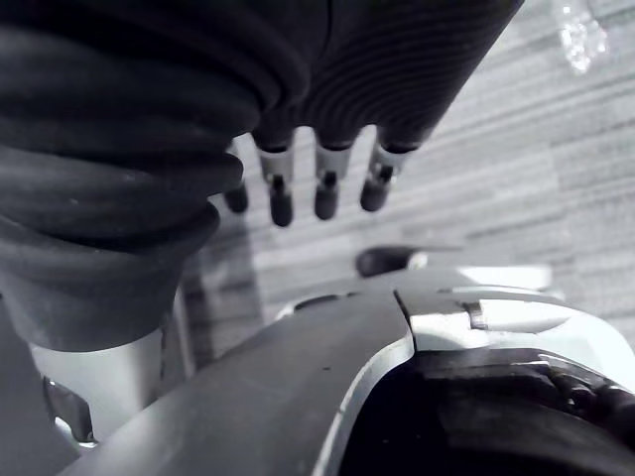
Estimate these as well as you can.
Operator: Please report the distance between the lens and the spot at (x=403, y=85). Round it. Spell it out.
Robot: Seven centimetres.
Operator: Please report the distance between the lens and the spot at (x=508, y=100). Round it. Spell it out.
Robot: Forty-nine centimetres.
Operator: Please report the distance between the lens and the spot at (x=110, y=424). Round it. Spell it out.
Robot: Seven centimetres.
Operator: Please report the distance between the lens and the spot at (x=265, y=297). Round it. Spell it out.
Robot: Sixty-two centimetres.
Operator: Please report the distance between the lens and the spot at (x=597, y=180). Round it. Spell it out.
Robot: Forty-five centimetres.
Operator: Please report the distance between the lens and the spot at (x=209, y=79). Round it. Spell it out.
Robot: Four centimetres.
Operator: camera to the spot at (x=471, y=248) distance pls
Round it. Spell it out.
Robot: Fifty centimetres.
